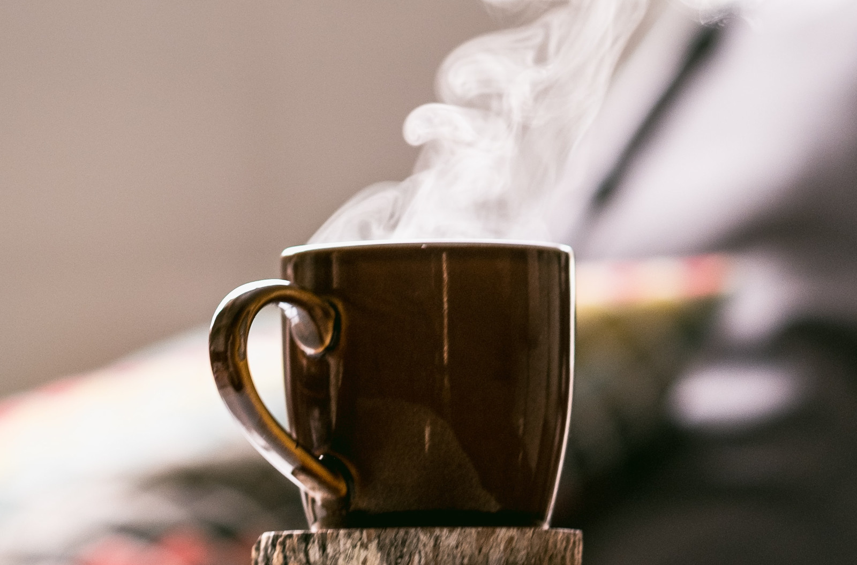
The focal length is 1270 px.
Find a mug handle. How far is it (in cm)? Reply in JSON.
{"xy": [246, 392], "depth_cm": 37.4}
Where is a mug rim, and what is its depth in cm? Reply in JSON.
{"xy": [427, 242], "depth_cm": 38.9}
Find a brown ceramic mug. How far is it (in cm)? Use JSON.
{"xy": [413, 379], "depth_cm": 39.1}
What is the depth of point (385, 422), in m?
0.39
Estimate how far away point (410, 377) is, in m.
0.39
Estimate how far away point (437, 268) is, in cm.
39.0
